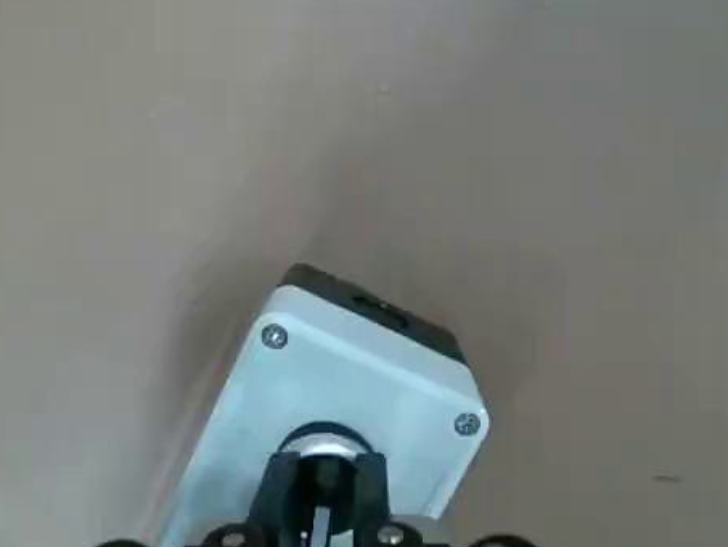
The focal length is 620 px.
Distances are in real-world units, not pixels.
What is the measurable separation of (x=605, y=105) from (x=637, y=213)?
41 millimetres

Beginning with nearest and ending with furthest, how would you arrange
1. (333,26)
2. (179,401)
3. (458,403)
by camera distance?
(458,403)
(333,26)
(179,401)

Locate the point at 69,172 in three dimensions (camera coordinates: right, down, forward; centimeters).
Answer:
(-10.6, -3.6, 22.3)

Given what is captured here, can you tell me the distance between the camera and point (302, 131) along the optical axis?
0.218m

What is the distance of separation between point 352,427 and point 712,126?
6.45 inches

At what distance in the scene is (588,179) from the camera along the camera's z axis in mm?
221

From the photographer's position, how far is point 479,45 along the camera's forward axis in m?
0.211

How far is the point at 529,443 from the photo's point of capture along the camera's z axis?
245mm

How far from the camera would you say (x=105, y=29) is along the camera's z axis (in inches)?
8.32

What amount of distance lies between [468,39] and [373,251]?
8.1cm

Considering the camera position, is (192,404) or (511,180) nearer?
(511,180)

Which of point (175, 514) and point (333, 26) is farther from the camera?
point (333, 26)

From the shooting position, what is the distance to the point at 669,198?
8.76 inches

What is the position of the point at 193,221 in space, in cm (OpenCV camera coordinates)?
(-6.2, -1.9, 22.6)

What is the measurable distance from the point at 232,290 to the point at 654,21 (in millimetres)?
176

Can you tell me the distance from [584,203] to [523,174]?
0.98 inches

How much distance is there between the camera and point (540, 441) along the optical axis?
0.244m

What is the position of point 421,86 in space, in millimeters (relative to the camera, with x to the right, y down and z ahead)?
(20, -65, 215)

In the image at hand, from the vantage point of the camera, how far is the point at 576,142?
21.8 cm

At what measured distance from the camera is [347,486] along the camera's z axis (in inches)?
6.38

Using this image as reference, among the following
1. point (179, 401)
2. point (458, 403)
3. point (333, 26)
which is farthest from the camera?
point (179, 401)

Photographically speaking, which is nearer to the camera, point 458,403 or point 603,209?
point 458,403
